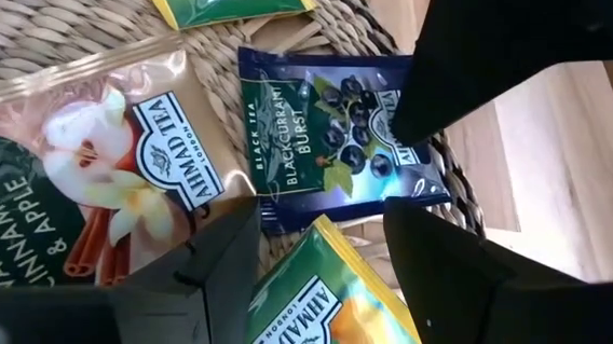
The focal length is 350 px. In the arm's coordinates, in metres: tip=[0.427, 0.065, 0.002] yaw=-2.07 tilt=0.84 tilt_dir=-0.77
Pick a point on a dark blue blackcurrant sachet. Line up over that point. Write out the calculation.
Dark blue blackcurrant sachet: at (319, 133)
Going straight down, the gripper lands at: (324, 213)
Offset right in the picture ≈ -0.001 m
Offset up in the picture ≈ 0.027 m
Picture right, in the arm's axes = (cos(yaw), sin(yaw)) = (cos(-2.07), sin(-2.07)) = (-0.479, -0.878)
Picture up, in the arm's axes = (-sin(yaw), cos(yaw)) = (0.878, -0.479)
Move = offset right * picture right + offset up * picture up = -0.001 * (-0.479, -0.878) + 0.027 * (0.878, -0.479) = (0.024, -0.012) m
Goal = tip + move = (0.427, 0.065) + (0.024, -0.012) = (0.451, 0.053) m
Distance to move = sqrt(0.024^2 + (-0.012)^2) = 0.027 m
Lined up to begin with (within 0.02 m)? 0.027 >= 0.02, so no
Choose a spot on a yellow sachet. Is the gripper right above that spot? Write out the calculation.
Yellow sachet: at (319, 290)
Going straight down, the gripper lands at: (324, 213)
Offset right in the picture ≈ -0.002 m
Offset up in the picture ≈ -0.023 m
Picture right, in the arm's axes = (cos(yaw), sin(yaw)) = (cos(-2.07), sin(-2.07)) = (-0.479, -0.878)
Picture up, in the arm's axes = (-sin(yaw), cos(yaw)) = (0.878, -0.479)
Move = offset right * picture right + offset up * picture up = -0.002 * (-0.479, -0.878) + (-0.023) * (0.878, -0.479) = (-0.019, 0.013) m
Goal = tip + move = (0.427, 0.065) + (-0.019, 0.013) = (0.408, 0.078) m
Distance to move = sqrt((-0.019)^2 + 0.013^2) = 0.023 m
Lined up (within 0.02 m)? 0.023 >= 0.02, so no
